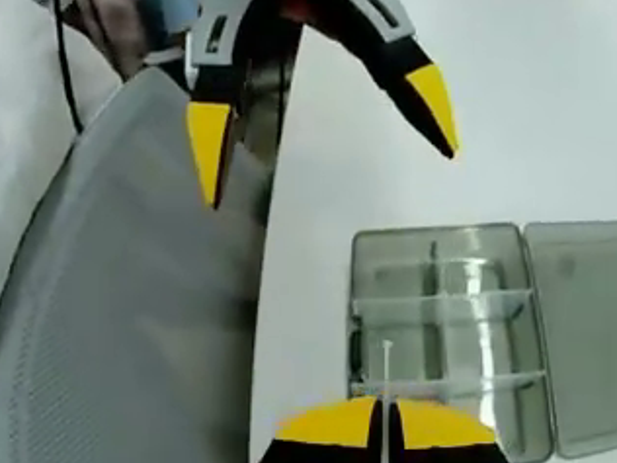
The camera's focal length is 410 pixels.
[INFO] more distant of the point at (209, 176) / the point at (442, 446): point at (209, 176)
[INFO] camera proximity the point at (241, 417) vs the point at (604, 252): point at (604, 252)
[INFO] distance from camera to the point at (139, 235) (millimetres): 293
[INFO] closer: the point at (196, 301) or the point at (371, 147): point at (196, 301)
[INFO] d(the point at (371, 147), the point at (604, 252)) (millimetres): 223
